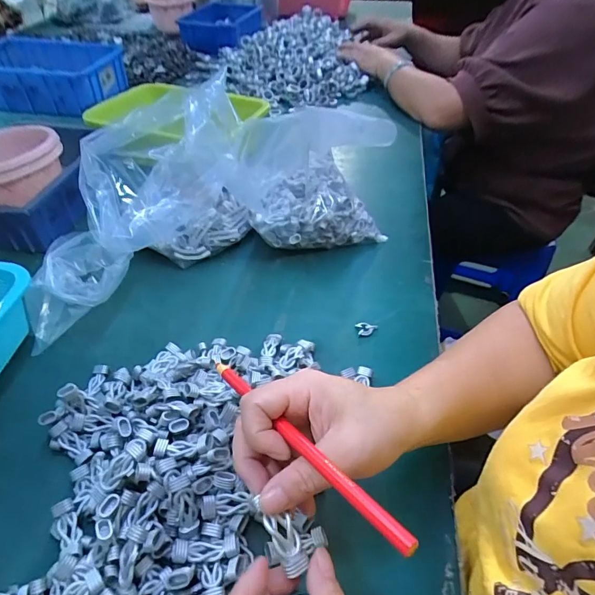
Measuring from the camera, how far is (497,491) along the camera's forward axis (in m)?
0.229

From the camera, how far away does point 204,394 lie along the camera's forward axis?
1.089 ft

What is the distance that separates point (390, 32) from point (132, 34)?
830 mm

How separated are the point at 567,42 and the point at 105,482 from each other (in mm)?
848

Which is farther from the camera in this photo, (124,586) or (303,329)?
(303,329)

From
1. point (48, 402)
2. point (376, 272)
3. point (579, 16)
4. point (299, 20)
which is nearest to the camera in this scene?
point (48, 402)

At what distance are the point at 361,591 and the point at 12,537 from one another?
0.262 meters

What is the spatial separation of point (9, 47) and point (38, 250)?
2.382 feet

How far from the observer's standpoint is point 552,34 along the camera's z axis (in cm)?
66.4

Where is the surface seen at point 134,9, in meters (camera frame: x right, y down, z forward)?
(-0.554, -0.965, 1.427)

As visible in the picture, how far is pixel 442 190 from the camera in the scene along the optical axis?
1052 mm

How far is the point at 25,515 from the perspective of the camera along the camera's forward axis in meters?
0.294

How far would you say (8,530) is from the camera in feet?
0.940

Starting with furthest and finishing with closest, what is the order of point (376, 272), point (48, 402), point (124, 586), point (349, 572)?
point (376, 272), point (48, 402), point (349, 572), point (124, 586)

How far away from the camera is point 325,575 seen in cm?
20.2

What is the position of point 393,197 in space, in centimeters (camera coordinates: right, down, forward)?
(14.3, -14.8, 62.4)

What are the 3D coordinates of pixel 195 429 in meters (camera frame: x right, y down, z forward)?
(-0.085, 0.111, 0.323)

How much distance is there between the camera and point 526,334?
1.031ft

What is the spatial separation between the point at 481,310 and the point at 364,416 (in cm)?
128.8

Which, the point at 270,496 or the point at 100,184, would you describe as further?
the point at 100,184

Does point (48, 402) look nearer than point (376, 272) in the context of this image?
Yes

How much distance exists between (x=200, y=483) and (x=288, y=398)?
0.117 meters

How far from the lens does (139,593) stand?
244 millimetres
